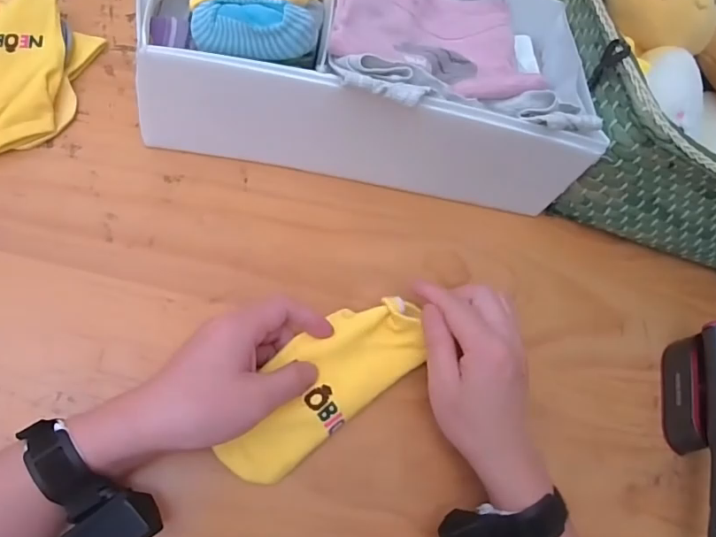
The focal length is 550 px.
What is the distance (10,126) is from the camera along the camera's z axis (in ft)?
1.25

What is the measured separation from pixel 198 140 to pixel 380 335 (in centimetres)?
21.9

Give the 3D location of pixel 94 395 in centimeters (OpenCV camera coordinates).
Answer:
(-18.7, 9.1, 35.0)

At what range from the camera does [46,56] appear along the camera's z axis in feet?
1.32

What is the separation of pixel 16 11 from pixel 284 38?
0.29 meters

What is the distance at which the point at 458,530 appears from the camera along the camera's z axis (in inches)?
13.47

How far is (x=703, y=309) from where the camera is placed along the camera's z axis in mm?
566

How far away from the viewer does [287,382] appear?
0.34 m

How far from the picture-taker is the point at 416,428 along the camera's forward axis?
0.40 meters

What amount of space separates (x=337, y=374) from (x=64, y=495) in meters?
0.20

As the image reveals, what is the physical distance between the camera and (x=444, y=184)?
0.48 metres

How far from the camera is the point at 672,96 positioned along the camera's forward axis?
47.4 centimetres

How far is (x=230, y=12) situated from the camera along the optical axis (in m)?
0.34

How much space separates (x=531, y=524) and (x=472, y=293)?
17.3cm

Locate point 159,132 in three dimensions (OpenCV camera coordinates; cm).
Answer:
(-16.4, -11.5, 42.5)

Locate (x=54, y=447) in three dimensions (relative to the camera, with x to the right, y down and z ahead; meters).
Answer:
(-0.172, 0.103, 0.266)
